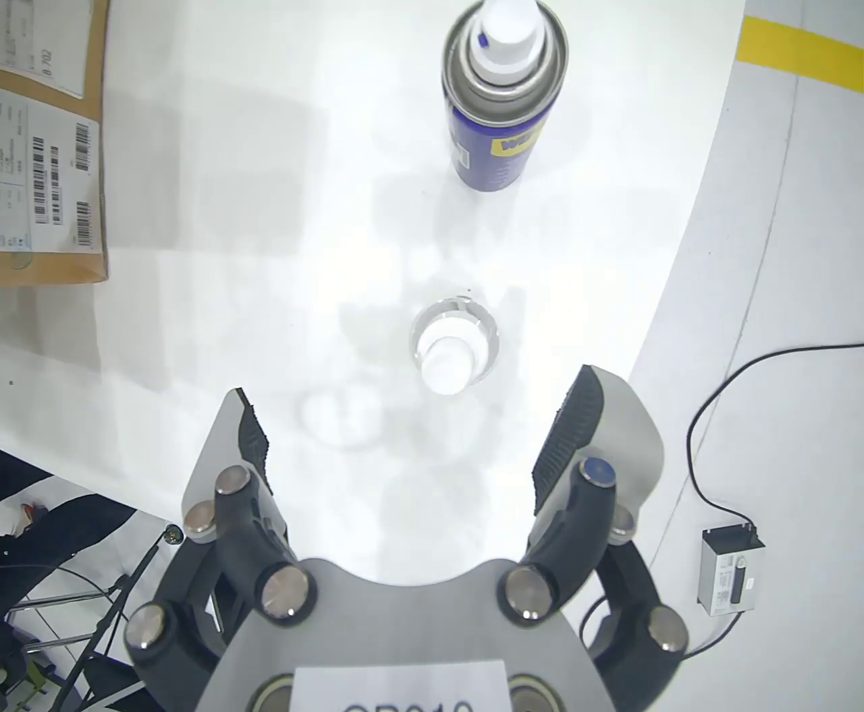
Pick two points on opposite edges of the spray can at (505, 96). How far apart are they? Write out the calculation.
Physical size ≈ 3.8 cm
Edge pixels: (444, 96), (557, 96)
Apparent size = 557 - 444 = 113 px
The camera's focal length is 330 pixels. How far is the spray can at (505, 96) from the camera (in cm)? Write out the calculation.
Depth = focal length * physical size / apparent size = 330 * 3.8 / 113 = 11.1 cm
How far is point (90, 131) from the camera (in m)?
0.214
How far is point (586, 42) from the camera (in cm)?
16.3
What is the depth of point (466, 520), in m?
0.261
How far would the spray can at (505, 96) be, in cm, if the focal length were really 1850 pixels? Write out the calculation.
Depth = focal length * physical size / apparent size = 1850 * 3.8 / 113 = 62.2 cm
